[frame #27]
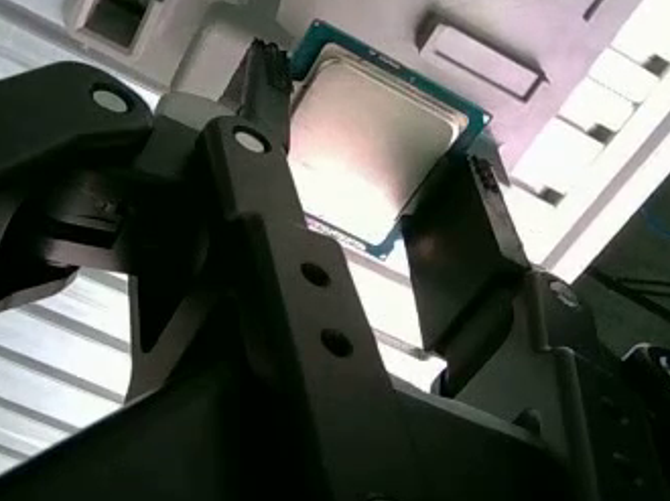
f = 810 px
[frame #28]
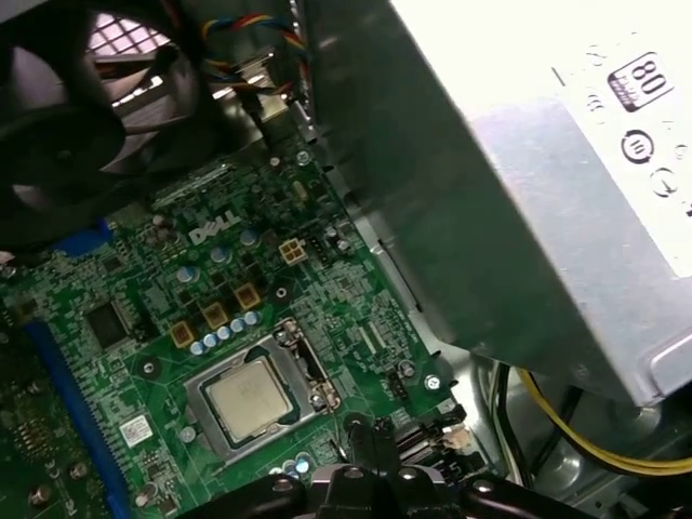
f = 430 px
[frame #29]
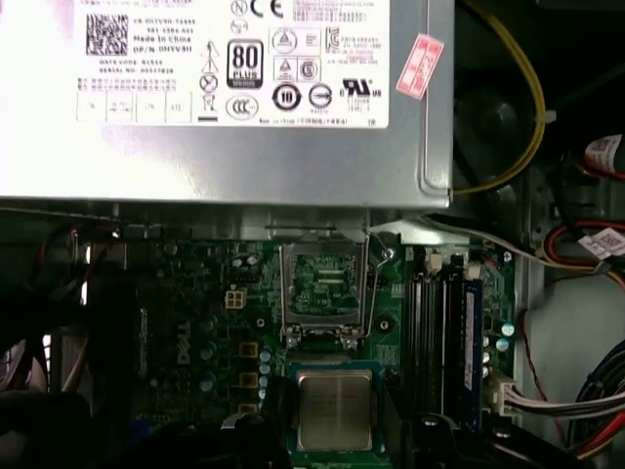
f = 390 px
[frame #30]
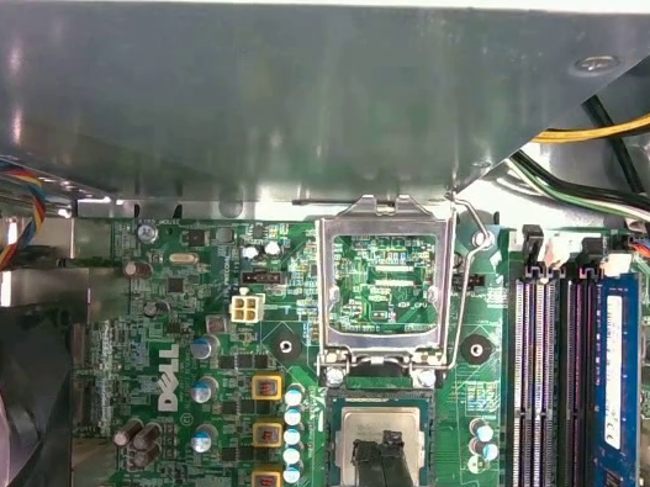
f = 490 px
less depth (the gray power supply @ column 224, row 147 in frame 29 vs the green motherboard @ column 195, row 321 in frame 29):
gray power supply
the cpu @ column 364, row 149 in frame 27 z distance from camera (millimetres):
148
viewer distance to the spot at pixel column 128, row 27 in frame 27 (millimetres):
324
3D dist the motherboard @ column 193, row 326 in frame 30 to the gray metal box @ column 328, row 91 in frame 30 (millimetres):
139
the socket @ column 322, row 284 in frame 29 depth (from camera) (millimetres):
235
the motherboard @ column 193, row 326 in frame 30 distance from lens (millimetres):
195
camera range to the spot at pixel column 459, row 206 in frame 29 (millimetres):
246
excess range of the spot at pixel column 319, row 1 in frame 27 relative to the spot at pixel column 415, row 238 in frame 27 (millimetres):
184
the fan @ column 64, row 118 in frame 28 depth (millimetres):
112
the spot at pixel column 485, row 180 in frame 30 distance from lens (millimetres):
201
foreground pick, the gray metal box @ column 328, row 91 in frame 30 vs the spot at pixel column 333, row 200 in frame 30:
gray metal box @ column 328, row 91 in frame 30
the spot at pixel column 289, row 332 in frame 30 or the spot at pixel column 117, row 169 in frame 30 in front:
spot at pixel column 117, row 169 in frame 30
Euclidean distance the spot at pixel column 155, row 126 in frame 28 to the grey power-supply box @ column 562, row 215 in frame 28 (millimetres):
137
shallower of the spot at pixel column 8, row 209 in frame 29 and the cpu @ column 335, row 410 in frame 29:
spot at pixel column 8, row 209 in frame 29
